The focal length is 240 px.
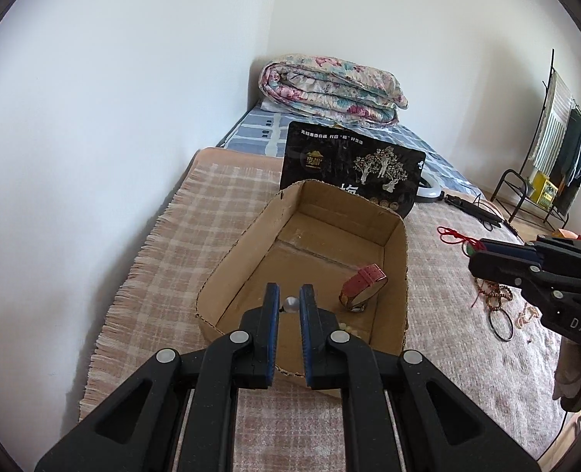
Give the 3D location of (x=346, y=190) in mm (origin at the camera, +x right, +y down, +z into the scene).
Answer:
(92, -74, 377)

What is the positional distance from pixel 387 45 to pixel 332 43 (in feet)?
1.27

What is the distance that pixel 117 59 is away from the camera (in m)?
0.15

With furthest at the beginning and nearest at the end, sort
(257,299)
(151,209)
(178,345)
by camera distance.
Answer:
(151,209) → (257,299) → (178,345)

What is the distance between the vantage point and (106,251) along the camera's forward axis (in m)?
0.22

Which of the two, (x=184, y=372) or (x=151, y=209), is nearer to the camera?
(x=184, y=372)

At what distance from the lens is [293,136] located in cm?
33.3

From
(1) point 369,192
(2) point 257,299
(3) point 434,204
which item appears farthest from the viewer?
(3) point 434,204

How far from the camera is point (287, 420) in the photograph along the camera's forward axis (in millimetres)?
164

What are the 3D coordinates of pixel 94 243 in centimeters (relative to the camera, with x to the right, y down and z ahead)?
(-21.7, 1.0, 19.8)

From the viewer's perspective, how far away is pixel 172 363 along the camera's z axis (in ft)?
0.21

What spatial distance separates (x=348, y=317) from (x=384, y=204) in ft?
0.71

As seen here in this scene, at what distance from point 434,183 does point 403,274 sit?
46.4cm

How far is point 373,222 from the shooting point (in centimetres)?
34.6

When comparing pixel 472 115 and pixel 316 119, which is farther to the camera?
pixel 472 115

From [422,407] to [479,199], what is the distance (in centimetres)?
86.5

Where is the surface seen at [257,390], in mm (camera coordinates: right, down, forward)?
(-29, 141, 183)

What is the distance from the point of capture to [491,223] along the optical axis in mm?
507

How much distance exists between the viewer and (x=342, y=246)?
1.113ft

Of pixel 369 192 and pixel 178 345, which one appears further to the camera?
pixel 369 192

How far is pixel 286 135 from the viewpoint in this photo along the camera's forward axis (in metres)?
0.77

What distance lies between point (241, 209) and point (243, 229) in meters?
0.05

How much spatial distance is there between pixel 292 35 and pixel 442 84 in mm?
1141
